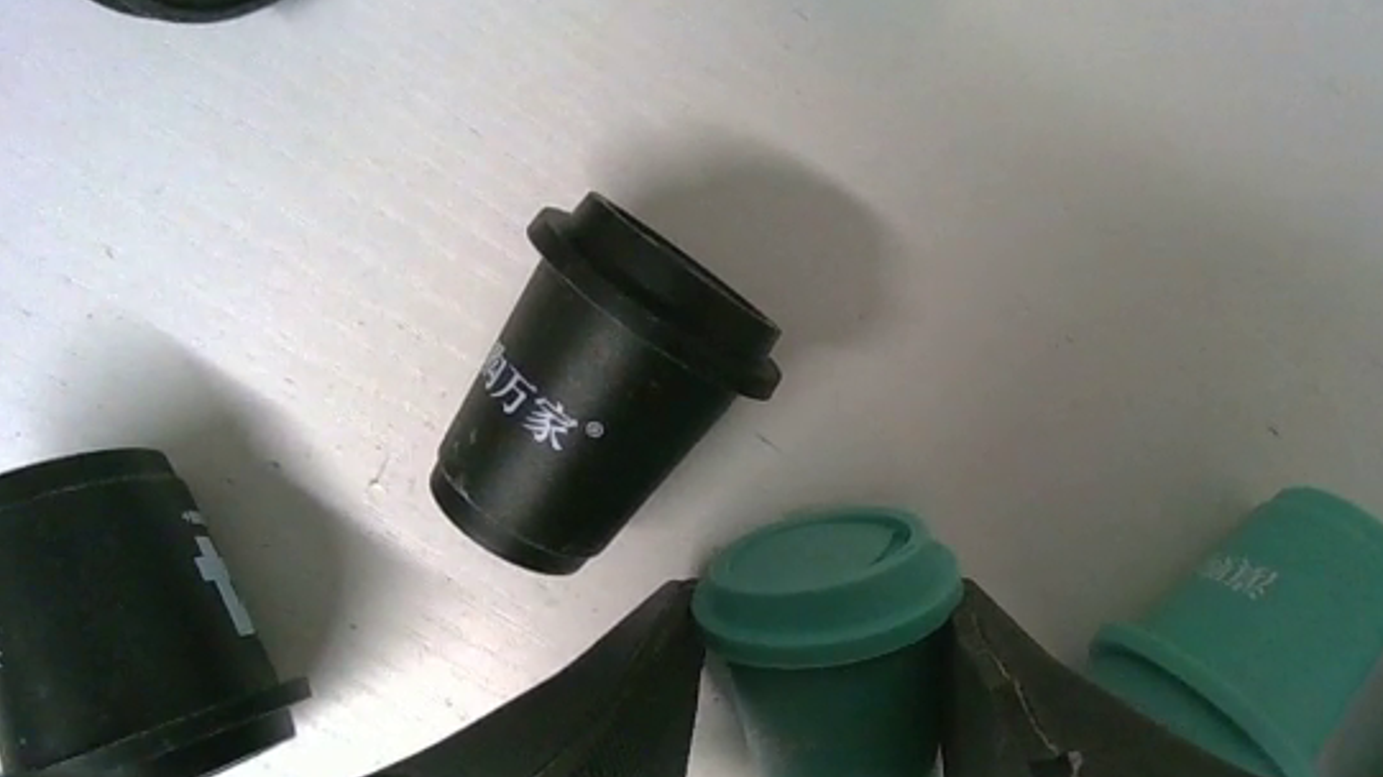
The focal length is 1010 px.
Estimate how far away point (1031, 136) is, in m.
0.149
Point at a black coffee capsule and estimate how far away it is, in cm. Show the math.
Location: (627, 348)
Edges: (484, 543), (689, 256)
Apparent size = √((689 - 484)² + (543 - 256)²) = 353 px
Actual size ≈ 4.4 cm
Depth = focal length × actual size / apparent size = 1010 × 4.4 / 353 = 12.6 cm
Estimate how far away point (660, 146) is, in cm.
14.3
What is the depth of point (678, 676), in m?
0.122
